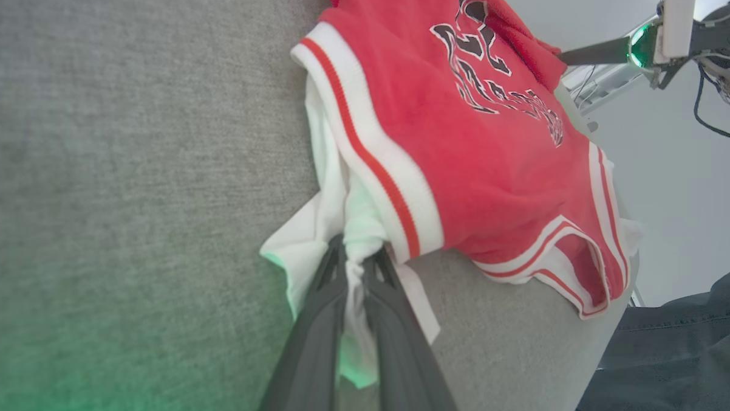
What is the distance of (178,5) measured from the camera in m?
0.09

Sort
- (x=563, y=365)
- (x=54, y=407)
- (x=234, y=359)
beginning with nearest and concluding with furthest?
1. (x=54, y=407)
2. (x=234, y=359)
3. (x=563, y=365)

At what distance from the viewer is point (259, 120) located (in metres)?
0.10

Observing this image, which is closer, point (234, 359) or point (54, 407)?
point (54, 407)

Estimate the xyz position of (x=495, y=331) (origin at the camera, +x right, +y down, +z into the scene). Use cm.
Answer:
(7.6, 7.3, 17.5)

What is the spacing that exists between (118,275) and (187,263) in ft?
0.05

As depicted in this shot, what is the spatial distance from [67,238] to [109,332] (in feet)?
0.08

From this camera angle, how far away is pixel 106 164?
0.07 m

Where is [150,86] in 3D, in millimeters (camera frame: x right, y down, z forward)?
(-64, -35, 84)

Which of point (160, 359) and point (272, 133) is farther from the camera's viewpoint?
point (272, 133)

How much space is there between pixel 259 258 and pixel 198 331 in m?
0.03

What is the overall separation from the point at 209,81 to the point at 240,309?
74mm

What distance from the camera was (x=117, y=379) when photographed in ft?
0.22

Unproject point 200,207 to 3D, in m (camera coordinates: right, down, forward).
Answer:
(-0.049, 0.001, 0.087)

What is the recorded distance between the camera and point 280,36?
120 mm

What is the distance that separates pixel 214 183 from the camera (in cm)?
9.1

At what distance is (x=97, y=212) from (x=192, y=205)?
0.02 m

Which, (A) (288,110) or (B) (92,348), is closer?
(B) (92,348)

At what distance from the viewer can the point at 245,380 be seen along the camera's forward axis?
0.279ft

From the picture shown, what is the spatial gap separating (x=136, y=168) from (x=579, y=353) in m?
0.31

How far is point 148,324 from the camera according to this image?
0.07m

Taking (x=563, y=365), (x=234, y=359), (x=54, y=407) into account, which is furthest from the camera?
(x=563, y=365)

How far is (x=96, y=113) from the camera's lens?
0.07m
